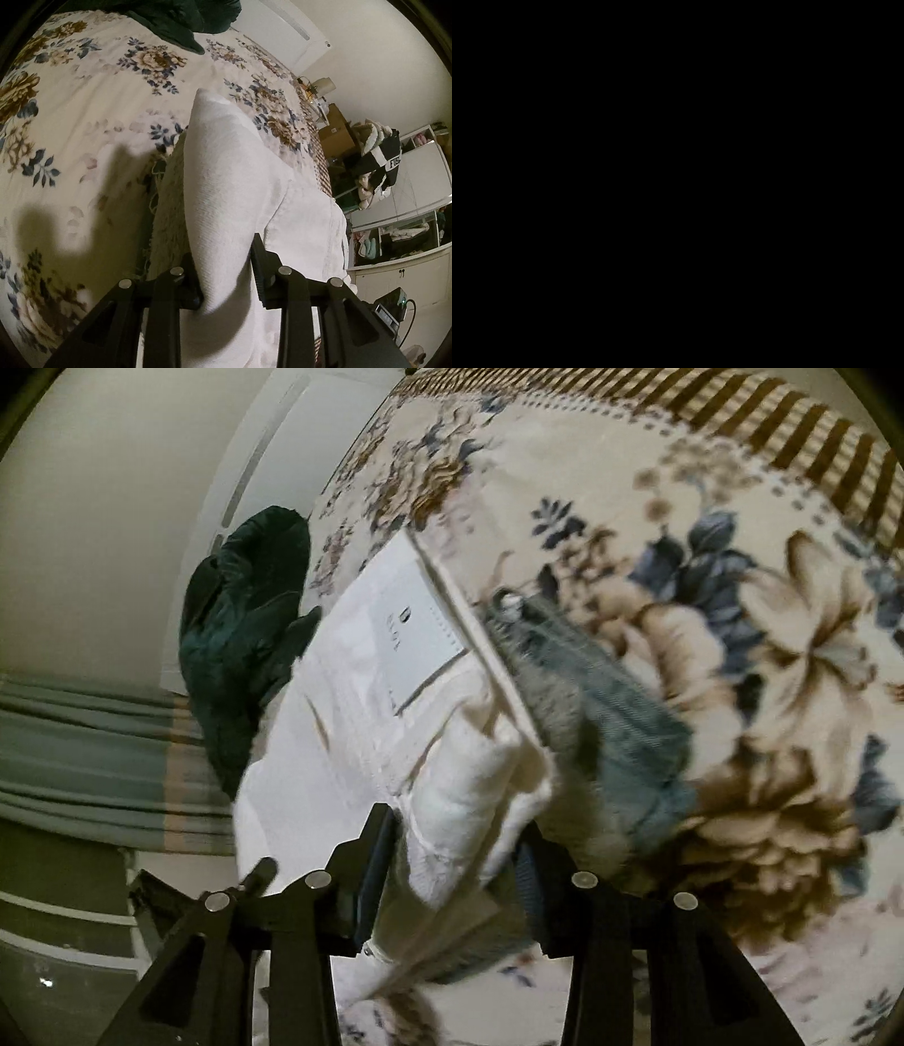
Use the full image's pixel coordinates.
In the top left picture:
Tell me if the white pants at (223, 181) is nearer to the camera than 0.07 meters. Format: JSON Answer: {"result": false}
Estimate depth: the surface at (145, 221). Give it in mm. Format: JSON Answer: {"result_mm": 237}
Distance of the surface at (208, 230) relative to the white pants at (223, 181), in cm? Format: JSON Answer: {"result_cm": 3.2}
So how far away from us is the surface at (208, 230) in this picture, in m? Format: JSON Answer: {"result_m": 0.092}
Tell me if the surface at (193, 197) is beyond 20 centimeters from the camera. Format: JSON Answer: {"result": false}
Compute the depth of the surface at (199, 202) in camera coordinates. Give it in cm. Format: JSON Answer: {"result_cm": 10.1}
